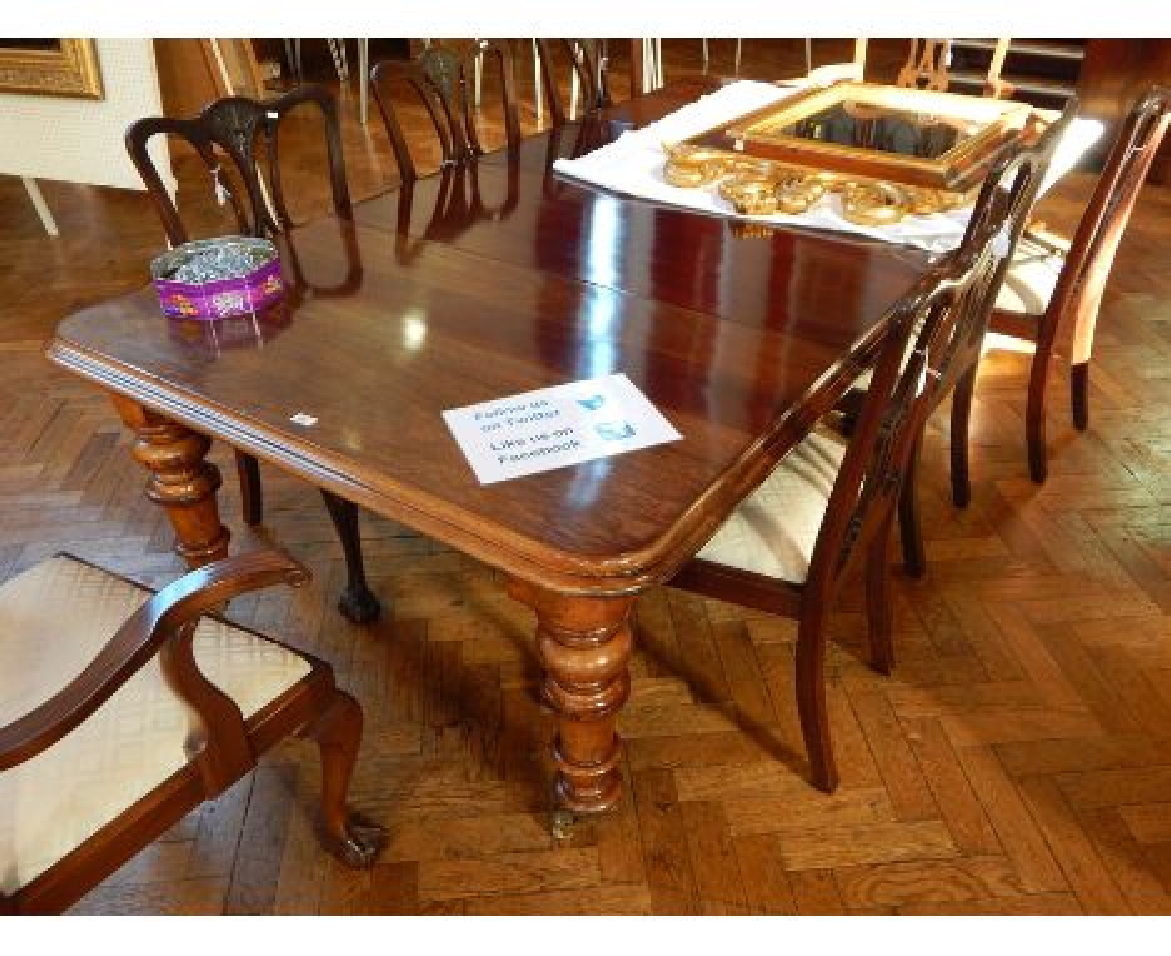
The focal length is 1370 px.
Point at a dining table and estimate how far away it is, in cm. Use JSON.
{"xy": [514, 334], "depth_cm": 247.6}
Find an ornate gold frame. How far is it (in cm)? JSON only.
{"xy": [839, 166], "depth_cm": 311.8}
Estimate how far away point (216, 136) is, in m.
2.935
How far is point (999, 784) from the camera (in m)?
2.707
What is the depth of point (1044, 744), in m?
2.788
